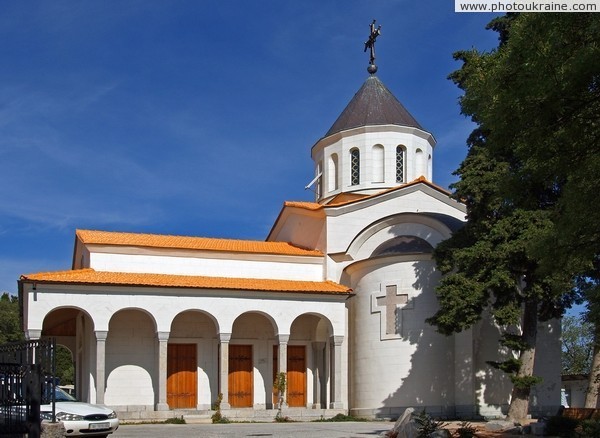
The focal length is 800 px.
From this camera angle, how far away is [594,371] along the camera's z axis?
2217 cm

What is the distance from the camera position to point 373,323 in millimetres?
27906

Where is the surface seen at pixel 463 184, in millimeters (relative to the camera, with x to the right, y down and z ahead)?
(4802, -1013, 23500)

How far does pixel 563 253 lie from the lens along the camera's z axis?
11.6 m

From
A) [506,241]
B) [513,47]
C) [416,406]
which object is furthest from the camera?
[416,406]

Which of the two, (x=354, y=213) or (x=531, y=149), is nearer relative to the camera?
(x=531, y=149)

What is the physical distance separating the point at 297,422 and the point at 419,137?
13686mm

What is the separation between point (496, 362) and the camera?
24.9 meters

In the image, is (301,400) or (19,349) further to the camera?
(301,400)

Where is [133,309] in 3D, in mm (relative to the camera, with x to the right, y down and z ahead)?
(-5563, 3024, 26734)

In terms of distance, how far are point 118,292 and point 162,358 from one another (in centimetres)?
259

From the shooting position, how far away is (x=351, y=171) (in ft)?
109

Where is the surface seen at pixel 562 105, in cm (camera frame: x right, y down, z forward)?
(321, -139, 980)

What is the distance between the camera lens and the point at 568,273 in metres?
13.5

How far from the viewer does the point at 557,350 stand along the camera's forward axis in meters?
28.6

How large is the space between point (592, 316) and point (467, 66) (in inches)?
447

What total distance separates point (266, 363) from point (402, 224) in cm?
722

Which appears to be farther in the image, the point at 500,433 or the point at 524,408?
the point at 524,408

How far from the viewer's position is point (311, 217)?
3200 centimetres

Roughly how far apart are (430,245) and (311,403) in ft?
23.8

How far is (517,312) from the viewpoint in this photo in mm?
22609

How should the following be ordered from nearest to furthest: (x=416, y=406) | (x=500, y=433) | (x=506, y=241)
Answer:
1. (x=500, y=433)
2. (x=506, y=241)
3. (x=416, y=406)

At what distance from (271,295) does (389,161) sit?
8.45m
